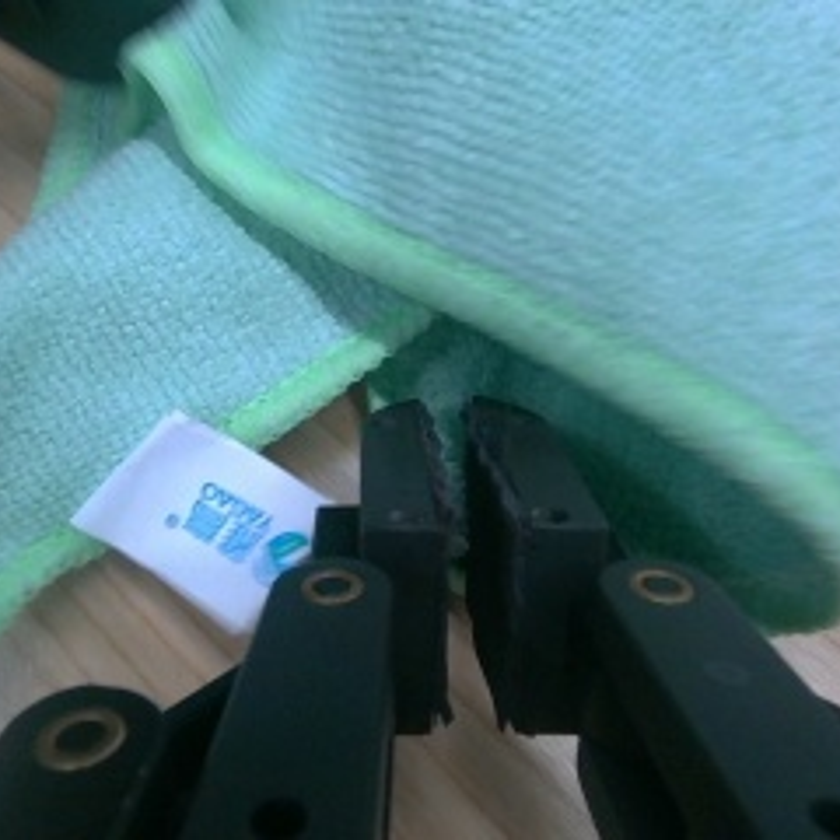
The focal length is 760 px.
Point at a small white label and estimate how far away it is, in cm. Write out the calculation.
Location: (197, 509)
Edges: (162, 577), (248, 453)
Apparent size = √((248 - 162)² + (577 - 453)²) = 151 px
True size ≈ 1.7 cm
Depth = focal length × true size / apparent size = 760 × 1.7 / 151 = 8.6 cm
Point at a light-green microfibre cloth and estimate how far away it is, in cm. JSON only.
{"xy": [565, 208], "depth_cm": 7.7}
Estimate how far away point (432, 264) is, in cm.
8.2
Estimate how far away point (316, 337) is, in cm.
9.5
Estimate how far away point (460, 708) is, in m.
0.11
